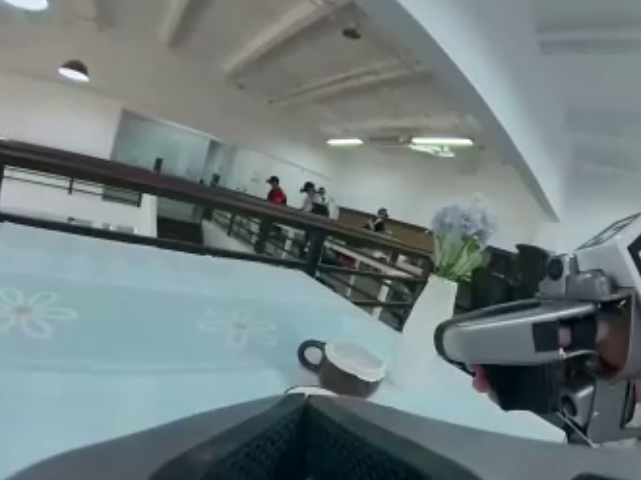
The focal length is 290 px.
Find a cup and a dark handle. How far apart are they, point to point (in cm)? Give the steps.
Cup: at (343, 368), depth: about 39.6 cm
Dark handle: at (310, 345), depth: about 45.0 cm
Offset in the image plane: about 4.9 cm
Depth offset = 45.0 - 39.6 = 5.4 cm
Total distance = sqrt(offset in the image plane^2 + depth offset^2) = sqrt(4.9^2 + 5.4^2) = 7.3 cm
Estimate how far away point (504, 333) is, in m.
0.168
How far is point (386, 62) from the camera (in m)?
3.870
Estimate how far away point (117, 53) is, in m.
4.354
